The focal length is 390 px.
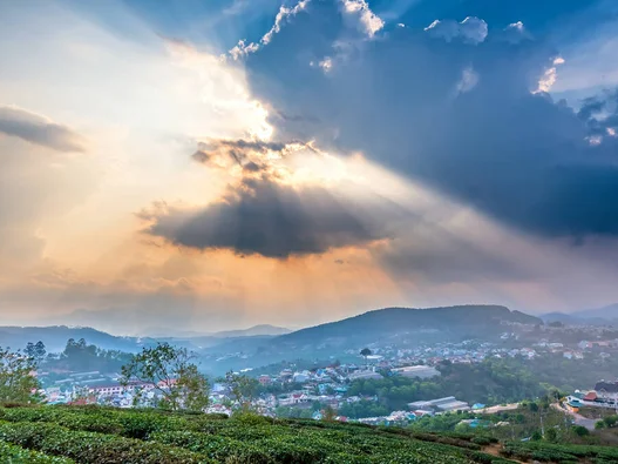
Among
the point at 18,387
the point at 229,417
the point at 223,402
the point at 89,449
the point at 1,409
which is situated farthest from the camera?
the point at 223,402

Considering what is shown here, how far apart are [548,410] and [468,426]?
77.8ft

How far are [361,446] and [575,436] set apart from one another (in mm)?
46893

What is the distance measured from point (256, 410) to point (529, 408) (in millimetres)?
60338

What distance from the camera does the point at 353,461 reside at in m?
11.7

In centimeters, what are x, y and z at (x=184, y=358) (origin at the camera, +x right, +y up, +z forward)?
(-1496, -1536, 4742)

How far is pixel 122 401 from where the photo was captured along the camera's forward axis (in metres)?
69.6

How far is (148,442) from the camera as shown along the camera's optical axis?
11467 mm

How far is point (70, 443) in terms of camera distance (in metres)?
11.1

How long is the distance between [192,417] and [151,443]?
35.8 feet

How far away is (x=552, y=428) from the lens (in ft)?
161

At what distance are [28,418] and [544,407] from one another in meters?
85.0

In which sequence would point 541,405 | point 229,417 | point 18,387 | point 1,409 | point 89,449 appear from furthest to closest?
point 541,405
point 18,387
point 229,417
point 1,409
point 89,449

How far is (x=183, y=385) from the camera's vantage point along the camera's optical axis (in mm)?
41725

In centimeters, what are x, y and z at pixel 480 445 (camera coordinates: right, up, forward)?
(1166, -1453, 2584)

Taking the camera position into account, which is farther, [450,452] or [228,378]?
[228,378]

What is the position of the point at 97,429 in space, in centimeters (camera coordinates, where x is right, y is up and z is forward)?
(-753, -706, 1415)

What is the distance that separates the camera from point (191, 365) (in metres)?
44.5

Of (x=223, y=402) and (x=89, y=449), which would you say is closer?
(x=89, y=449)

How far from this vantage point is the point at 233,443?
12.2m

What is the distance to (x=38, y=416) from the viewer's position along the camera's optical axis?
15.8 m

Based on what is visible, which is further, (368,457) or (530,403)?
(530,403)

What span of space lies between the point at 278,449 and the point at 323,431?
8055 mm
